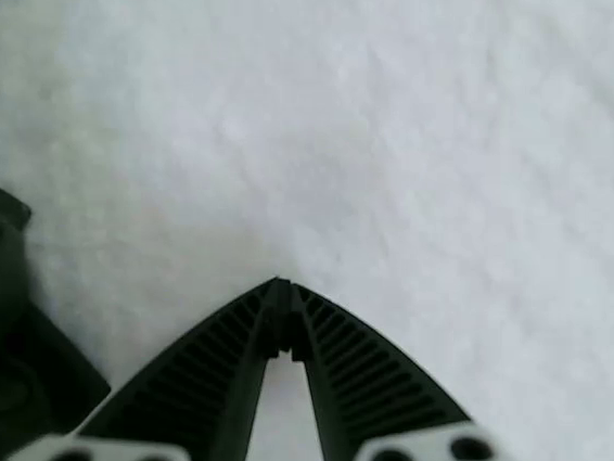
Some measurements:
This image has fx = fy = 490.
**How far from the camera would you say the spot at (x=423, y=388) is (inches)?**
4 in

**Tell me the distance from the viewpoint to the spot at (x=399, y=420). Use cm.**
9 cm

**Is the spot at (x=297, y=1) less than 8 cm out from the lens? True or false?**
false

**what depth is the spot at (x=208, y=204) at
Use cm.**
14 cm

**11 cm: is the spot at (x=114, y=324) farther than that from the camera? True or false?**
true

